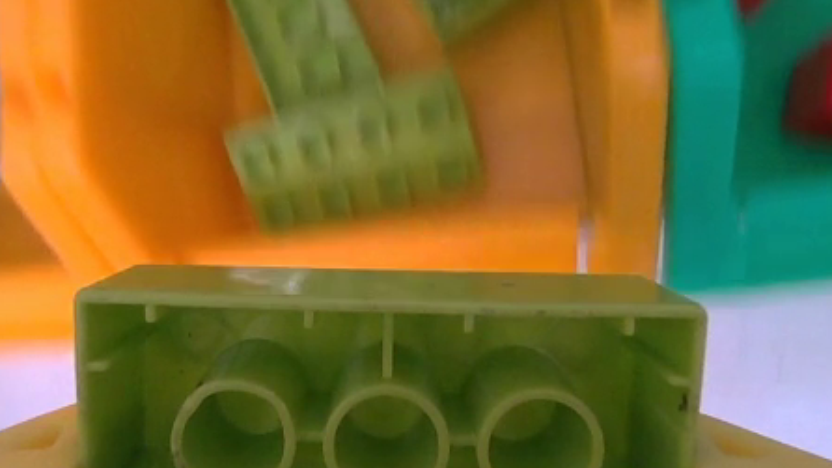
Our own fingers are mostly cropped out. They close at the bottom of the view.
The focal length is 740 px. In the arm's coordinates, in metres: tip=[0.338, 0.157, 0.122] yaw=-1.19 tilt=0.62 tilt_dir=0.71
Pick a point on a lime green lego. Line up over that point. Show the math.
Lime green lego: at (413, 437)
Where the gripper would land: (385, 452)
Gap right in the picture ~ 0.006 m
Gap up in the picture ~ 0.005 m
Picture right, in the arm's axes = (cos(yaw), sin(yaw)) = (cos(-1.19), sin(-1.19)) = (0.372, -0.928)
Picture up, in the arm's axes = (-sin(yaw), cos(yaw)) = (0.928, 0.372)
Move = gap right * picture right + gap up * picture up = 0.006 * (0.372, -0.928) + 0.005 * (0.928, 0.372) = (0.007, -0.004) m
New position = tip + move = (0.338, 0.157) + (0.007, -0.004) = (0.345, 0.153) m
Distance to move = sqrt(0.007**2 + (-0.004)**2) = 0.008 m
Lined up to begin with (within 0.02 m)? 0.008 < 0.02, so yes
